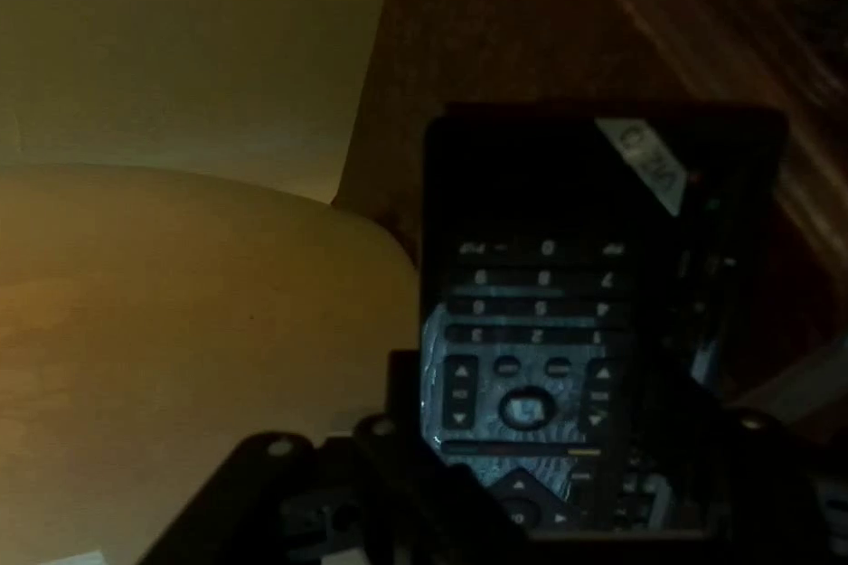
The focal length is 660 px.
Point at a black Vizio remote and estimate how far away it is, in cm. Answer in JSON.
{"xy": [597, 208], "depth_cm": 13.7}
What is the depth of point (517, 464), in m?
0.161
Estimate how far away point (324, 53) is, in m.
0.548
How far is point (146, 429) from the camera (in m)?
0.254
